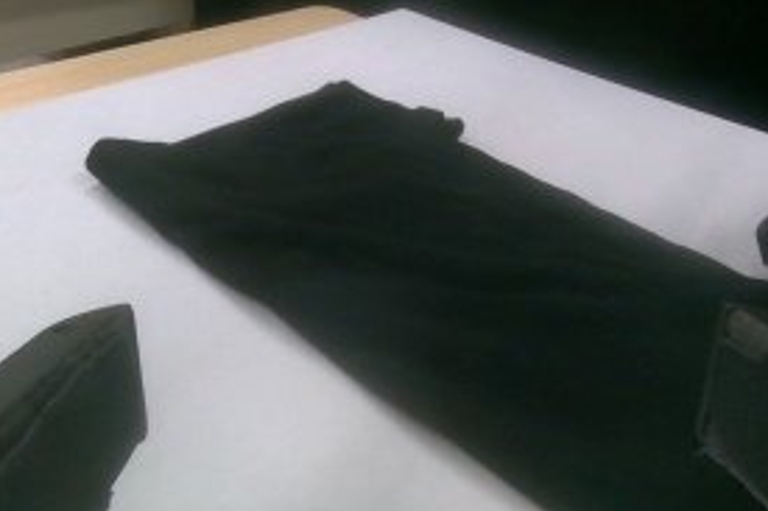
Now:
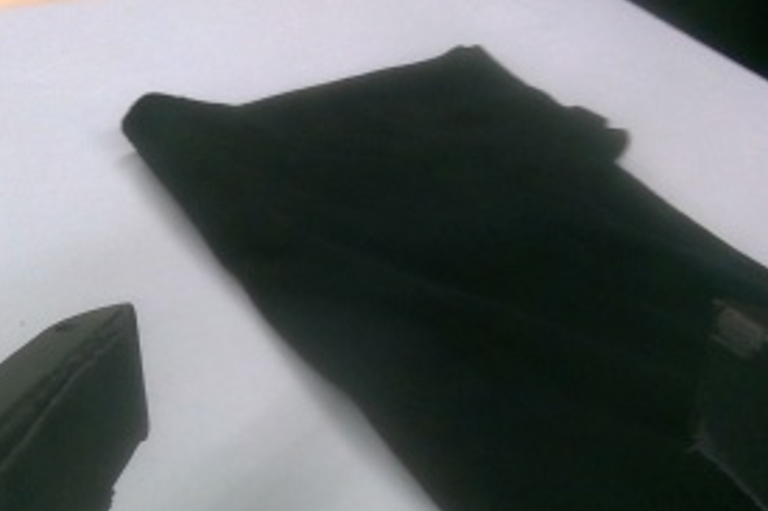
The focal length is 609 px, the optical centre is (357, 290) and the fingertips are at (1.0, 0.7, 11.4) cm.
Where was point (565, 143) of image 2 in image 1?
[418, 133]
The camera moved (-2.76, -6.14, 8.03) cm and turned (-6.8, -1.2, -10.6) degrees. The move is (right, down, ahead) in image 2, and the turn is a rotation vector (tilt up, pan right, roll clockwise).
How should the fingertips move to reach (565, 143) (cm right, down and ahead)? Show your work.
Match in image 1: (418, 133)
Lens distortion: small
Corrected for the turn = (418, 133) rotated by (6.8, 1.2, 10.6) degrees = (469, 69)
Parallax in x = 469 - 565 = -96 px
Pixels from centre = 469 - 357 = 112 px
Depth = (focal length × move right - pixels from centre × move ahead) / parallax = (609 × (-2.76) - 112 × 8.03) / (-96) = (-1680.84 - 899.36) / (-96) = -2580.2 / (-96) = 26.9 cm
Right of the camera = (x - centre x) × depth / focal length = (565 - 357) × 26.9 / 609 = 9.2 cm
Down from the camera = (y - centre y) × depth / focal length = (143 - 290) × 26.9 / 609 = -6.5 cm
From the fingertips = (right, down, depth) - fingertips = (9.2, -6.5, 26.9) - (1.0, 0.7, 11.4) = (8.2, -7.2, 15.5) cm
If I closed now, would that point be between the fingertips? no
